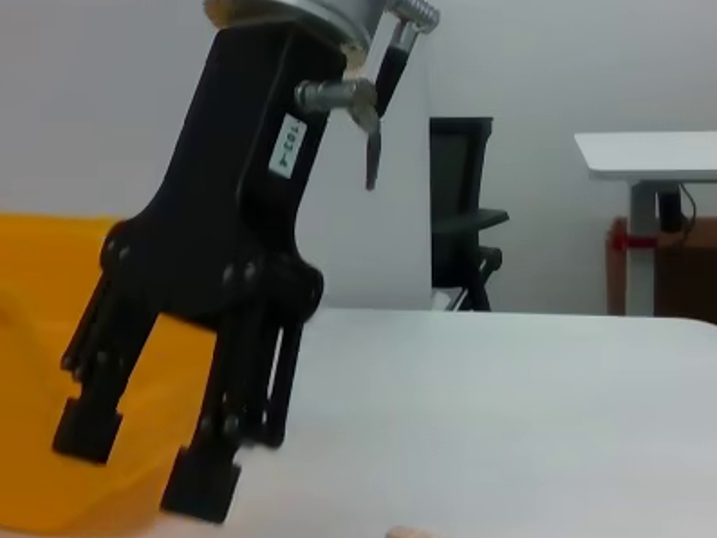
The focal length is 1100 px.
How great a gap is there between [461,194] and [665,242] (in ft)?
2.051

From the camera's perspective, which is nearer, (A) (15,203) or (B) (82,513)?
(B) (82,513)

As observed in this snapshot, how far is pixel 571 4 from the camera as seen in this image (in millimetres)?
2646

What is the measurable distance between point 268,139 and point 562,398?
1.167 feet

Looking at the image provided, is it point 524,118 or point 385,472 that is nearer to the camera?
point 385,472

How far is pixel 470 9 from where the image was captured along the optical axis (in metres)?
2.677

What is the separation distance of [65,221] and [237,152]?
0.900 feet

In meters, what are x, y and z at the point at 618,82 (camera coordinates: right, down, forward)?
(0.615, -0.447, 2.679)

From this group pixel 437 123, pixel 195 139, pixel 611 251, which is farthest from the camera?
pixel 611 251

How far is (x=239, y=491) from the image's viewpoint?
53.3 cm

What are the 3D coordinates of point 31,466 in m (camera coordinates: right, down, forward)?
(-0.141, 0.086, 0.472)

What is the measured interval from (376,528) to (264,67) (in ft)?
0.758

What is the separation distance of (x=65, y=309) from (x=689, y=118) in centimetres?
231.4

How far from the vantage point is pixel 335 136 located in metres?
0.846

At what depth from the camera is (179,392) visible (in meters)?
0.508

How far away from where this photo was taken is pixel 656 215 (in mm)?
2257

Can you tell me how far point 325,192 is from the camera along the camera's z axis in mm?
858

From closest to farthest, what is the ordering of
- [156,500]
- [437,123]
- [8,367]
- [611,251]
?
[8,367], [156,500], [437,123], [611,251]

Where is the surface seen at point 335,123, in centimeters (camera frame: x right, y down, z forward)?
(-1.8, -11.2, 84.4)

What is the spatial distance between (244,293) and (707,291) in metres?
2.135

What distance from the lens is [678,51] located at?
2.647 m

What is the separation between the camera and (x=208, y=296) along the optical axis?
0.342m

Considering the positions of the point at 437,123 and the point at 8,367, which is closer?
the point at 8,367
